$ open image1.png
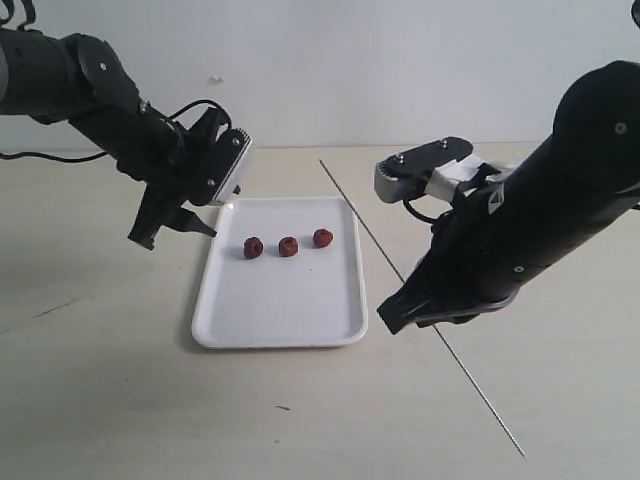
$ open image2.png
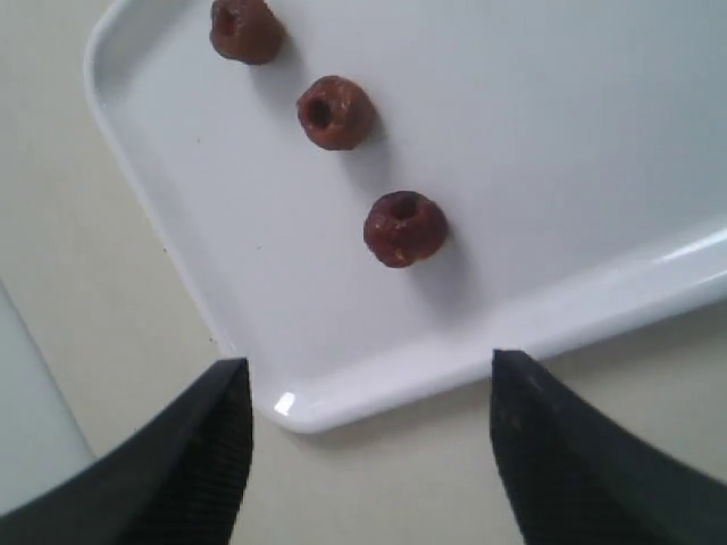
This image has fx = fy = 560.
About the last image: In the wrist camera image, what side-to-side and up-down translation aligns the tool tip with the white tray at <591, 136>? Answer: Shift it 0.065m right and 0.044m up.
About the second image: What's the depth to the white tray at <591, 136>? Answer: Maybe 0.164m.
